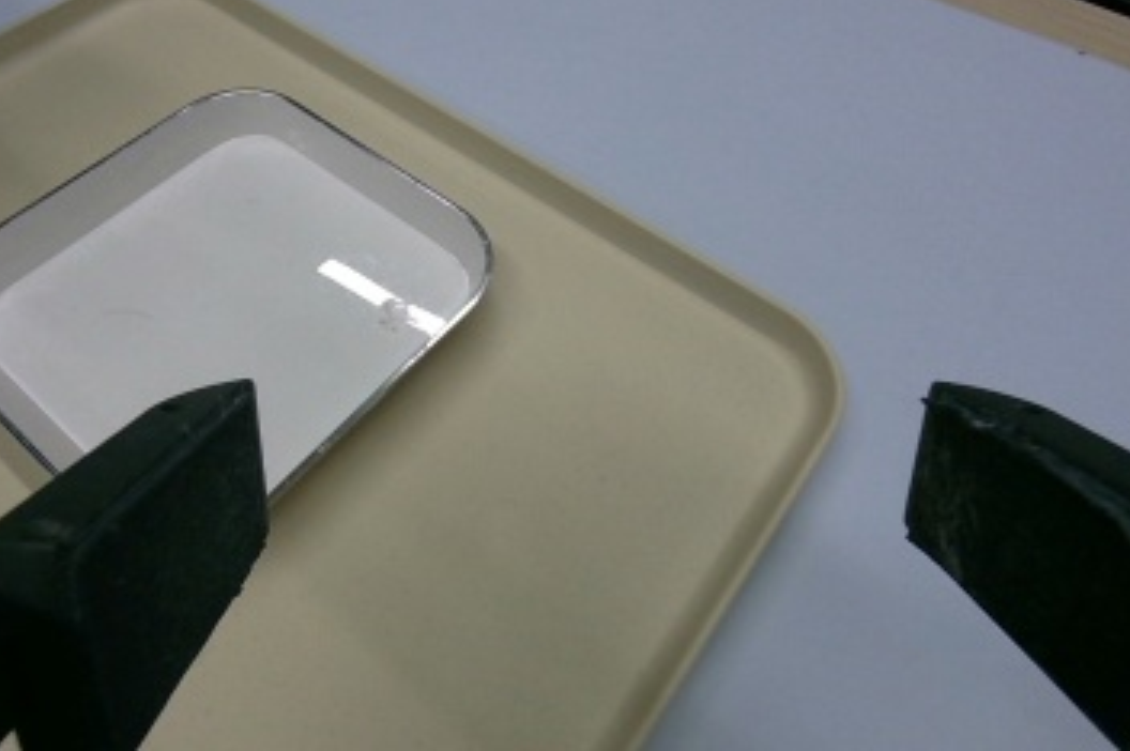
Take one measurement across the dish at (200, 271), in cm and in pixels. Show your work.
True span ≈ 16.0 cm
Edges: (32, 455), (358, 145)
Span in the image = √((358 − 32)² + (455 − 145)²) = 450 px
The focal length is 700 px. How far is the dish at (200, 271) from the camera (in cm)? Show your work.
Distance = focal length × true span ÷ span in the image = 700 × 16.0 ÷ 450 = 24.9 cm
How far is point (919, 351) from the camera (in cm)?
24.7
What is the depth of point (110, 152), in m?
0.257
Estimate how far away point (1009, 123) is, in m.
0.307
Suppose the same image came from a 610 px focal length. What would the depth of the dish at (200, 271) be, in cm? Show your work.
Distance = focal length × true span ÷ span in the image = 610 × 16.0 ÷ 450 = 21.7 cm
